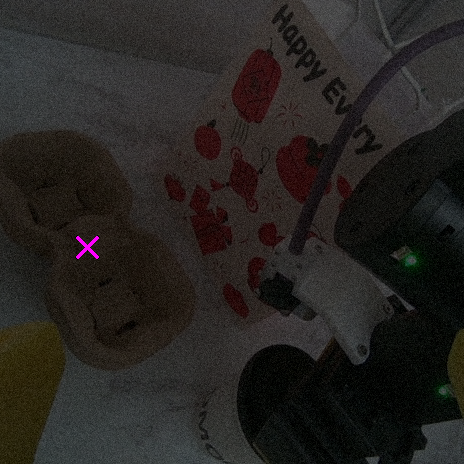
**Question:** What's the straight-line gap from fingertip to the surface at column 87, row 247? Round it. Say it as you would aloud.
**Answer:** Twenty-five centimetres.

